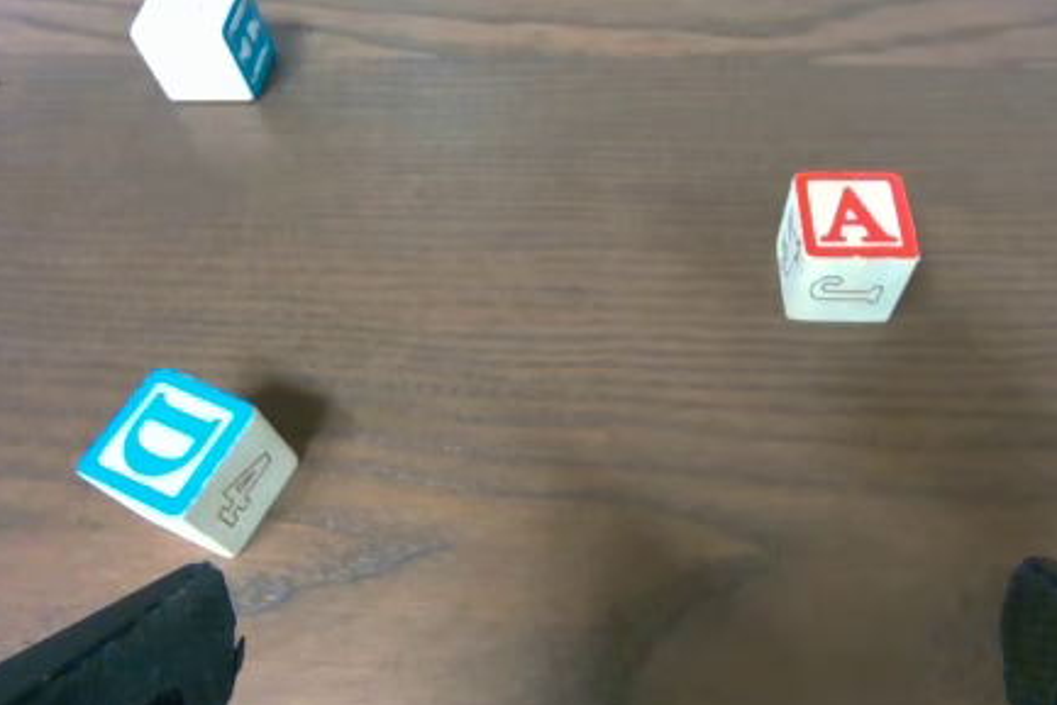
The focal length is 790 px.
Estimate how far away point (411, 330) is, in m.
0.226
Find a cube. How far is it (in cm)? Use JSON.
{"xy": [198, 30], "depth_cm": 25.2}
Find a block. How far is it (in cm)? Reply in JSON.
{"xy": [191, 462], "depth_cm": 17.4}
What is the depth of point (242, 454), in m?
0.180
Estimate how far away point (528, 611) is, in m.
0.185
